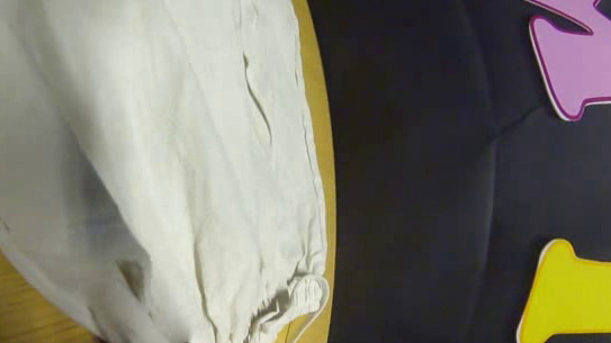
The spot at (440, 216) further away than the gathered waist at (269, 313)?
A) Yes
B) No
A) Yes

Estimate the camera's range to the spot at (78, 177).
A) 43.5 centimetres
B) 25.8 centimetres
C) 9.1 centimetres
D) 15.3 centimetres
C) 9.1 centimetres

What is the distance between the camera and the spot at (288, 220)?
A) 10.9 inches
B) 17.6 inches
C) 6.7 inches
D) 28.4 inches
A) 10.9 inches

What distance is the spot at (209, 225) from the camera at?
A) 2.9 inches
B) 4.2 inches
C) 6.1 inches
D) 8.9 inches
C) 6.1 inches

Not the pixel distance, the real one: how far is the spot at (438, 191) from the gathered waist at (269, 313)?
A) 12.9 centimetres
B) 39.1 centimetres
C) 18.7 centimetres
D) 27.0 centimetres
B) 39.1 centimetres

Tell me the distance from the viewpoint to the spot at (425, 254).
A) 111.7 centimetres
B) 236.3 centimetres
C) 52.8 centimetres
C) 52.8 centimetres

